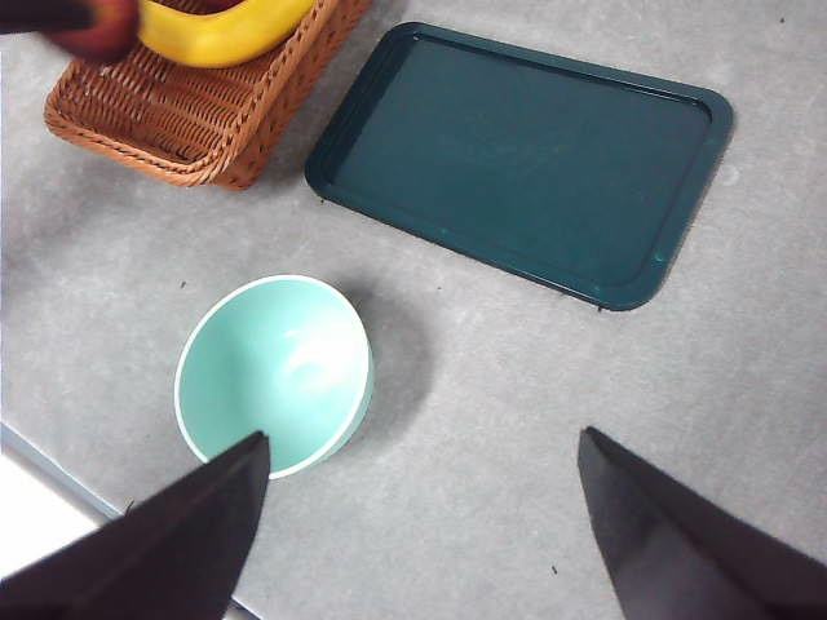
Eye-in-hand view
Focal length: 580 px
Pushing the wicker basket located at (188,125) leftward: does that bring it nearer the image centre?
No

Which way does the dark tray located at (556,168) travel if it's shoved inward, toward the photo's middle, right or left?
Left

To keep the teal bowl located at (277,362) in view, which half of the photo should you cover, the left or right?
Right

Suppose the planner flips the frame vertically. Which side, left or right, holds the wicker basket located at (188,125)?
Left

